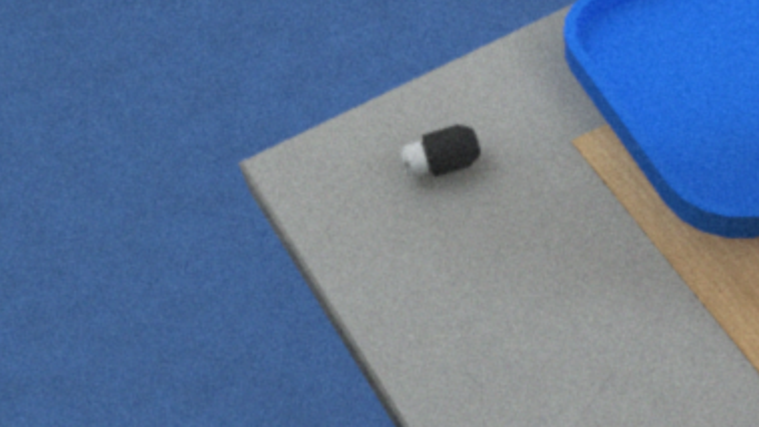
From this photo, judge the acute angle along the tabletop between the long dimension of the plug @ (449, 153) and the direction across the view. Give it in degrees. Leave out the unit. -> 15
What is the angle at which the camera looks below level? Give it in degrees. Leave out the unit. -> 50
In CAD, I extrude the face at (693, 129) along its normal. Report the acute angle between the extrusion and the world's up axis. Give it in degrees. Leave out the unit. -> 0
